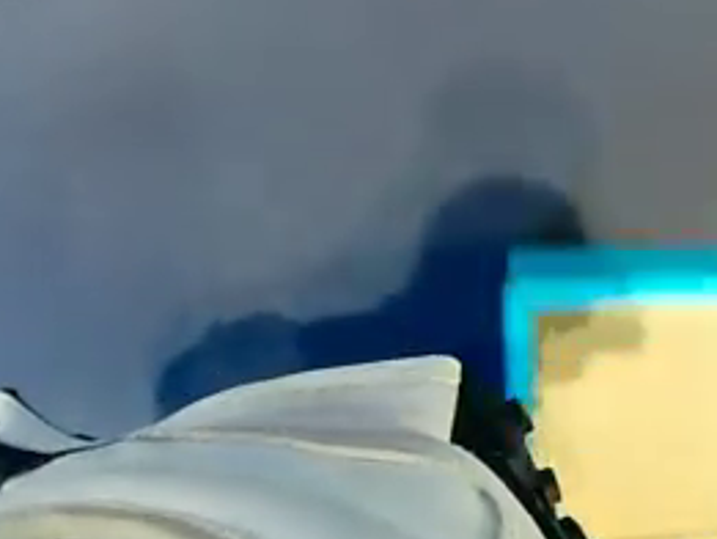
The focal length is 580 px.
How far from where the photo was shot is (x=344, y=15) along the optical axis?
352mm

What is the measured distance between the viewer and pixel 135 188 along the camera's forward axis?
41.0 centimetres

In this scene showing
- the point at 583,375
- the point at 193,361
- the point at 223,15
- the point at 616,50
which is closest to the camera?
the point at 616,50

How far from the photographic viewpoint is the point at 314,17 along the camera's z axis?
1.173 feet

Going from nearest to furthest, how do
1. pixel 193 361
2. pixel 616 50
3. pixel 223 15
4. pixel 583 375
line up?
pixel 616 50 → pixel 583 375 → pixel 223 15 → pixel 193 361

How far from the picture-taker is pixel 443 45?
0.338 metres

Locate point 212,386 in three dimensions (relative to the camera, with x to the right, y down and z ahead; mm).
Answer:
(-111, 80, 416)

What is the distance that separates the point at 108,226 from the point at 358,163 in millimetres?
207

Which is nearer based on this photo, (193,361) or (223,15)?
(223,15)

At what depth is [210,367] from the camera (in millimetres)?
414

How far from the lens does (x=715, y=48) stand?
11.46 inches

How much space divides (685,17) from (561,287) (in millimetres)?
221

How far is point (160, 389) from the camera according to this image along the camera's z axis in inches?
16.96

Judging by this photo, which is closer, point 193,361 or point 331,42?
point 331,42

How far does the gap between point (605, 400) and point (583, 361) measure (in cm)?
3.1

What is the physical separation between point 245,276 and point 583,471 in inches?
10.47

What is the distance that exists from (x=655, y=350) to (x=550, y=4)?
230mm

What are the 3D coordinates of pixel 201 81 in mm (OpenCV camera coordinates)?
(-117, -130, 384)

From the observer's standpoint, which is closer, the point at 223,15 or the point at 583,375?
the point at 583,375

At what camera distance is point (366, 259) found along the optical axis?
0.370m

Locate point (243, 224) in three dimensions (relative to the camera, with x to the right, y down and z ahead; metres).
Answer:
(-0.080, -0.031, 0.390)

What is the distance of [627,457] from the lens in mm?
340

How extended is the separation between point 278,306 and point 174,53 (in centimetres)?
19.8
